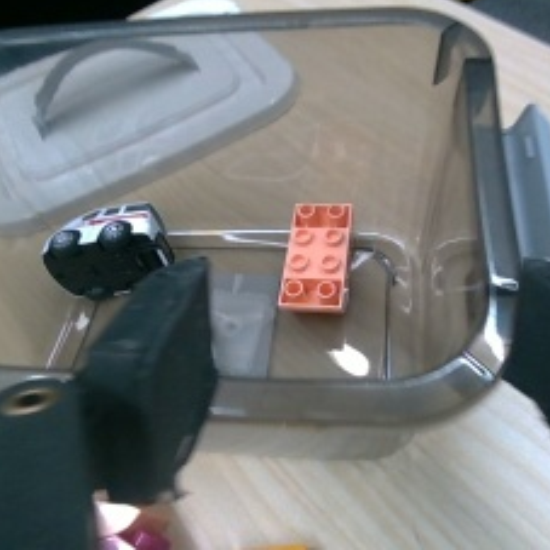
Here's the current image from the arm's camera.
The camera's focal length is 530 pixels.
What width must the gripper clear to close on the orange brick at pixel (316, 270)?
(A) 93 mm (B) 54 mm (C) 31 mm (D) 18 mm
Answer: (C)
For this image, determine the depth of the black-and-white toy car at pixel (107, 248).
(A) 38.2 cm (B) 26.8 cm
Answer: (B)
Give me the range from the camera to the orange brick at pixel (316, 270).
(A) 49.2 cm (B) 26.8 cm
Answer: (B)
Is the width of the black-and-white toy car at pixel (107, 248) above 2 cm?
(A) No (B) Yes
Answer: (B)
